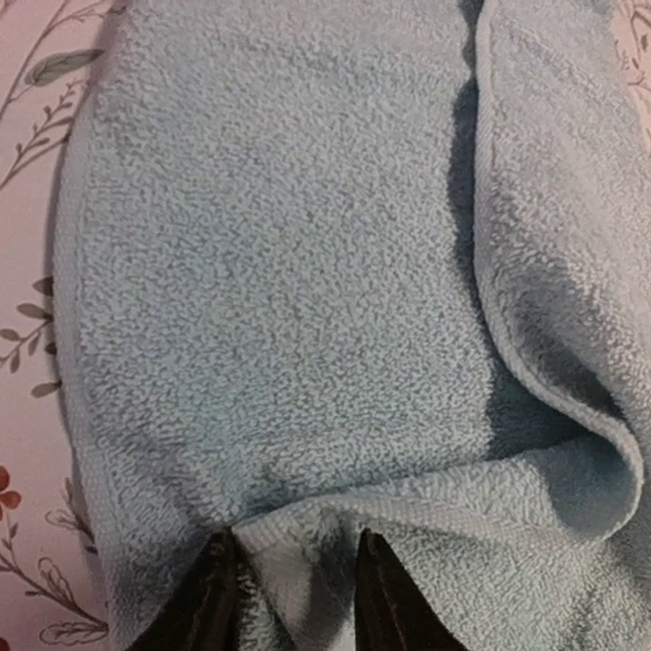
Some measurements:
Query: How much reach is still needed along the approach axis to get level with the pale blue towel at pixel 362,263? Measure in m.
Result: Approximately 0.047 meters.
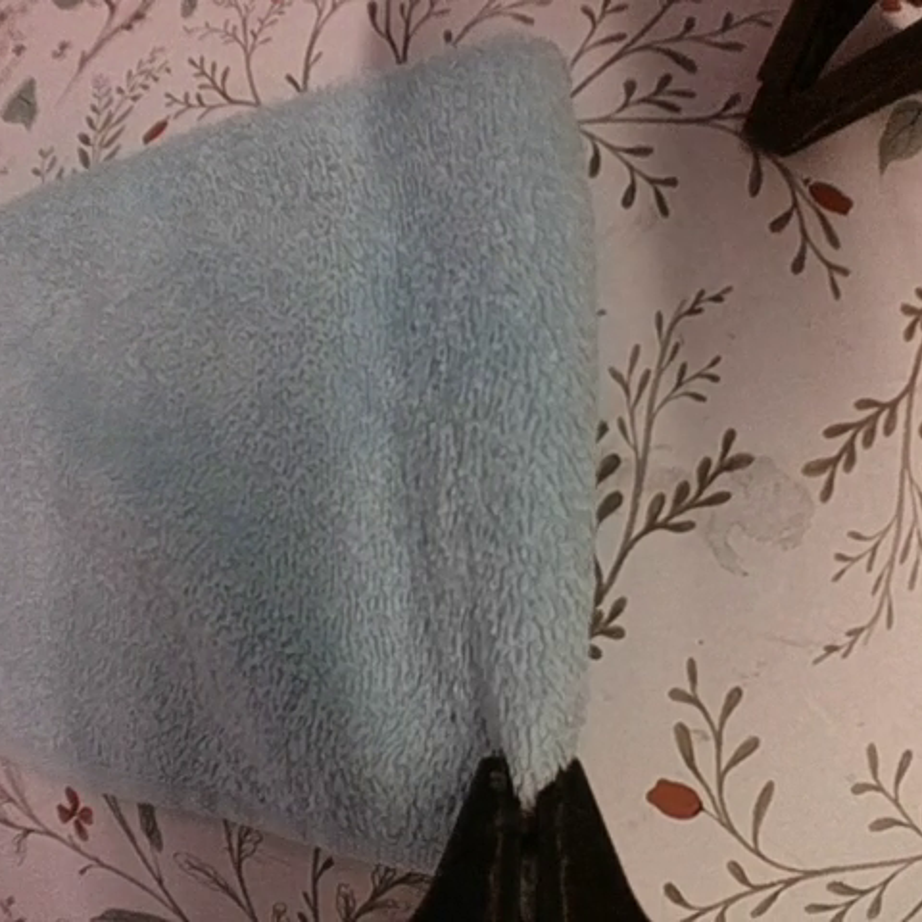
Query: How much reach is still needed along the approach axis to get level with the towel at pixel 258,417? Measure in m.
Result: Approximately 0.047 meters.
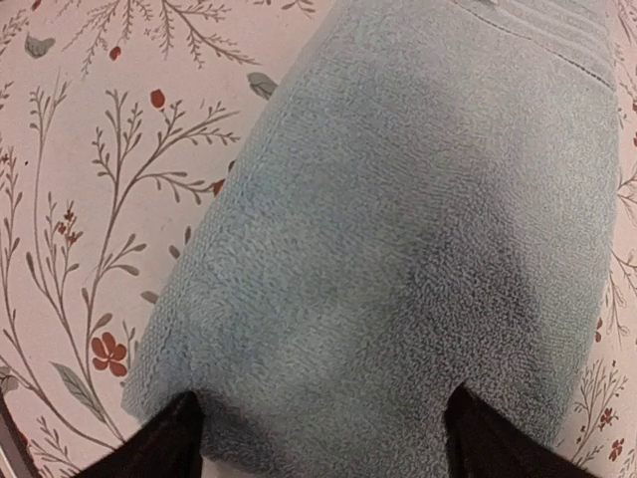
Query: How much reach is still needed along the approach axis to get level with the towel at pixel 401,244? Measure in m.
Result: Approximately 0.039 meters.
